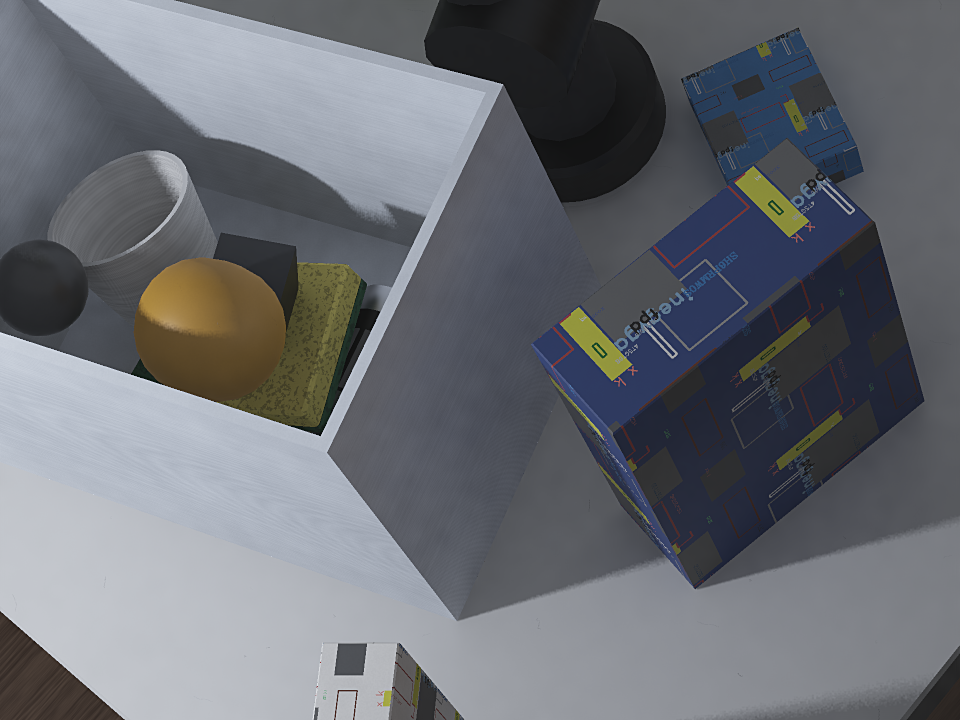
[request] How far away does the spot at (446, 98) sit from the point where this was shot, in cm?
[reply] 129
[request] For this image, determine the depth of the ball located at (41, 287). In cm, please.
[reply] 137
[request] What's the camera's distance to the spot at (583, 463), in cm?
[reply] 142
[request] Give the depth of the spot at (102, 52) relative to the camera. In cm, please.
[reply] 143
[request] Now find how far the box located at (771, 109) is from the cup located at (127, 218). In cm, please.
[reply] 36
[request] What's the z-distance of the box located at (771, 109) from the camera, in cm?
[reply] 145
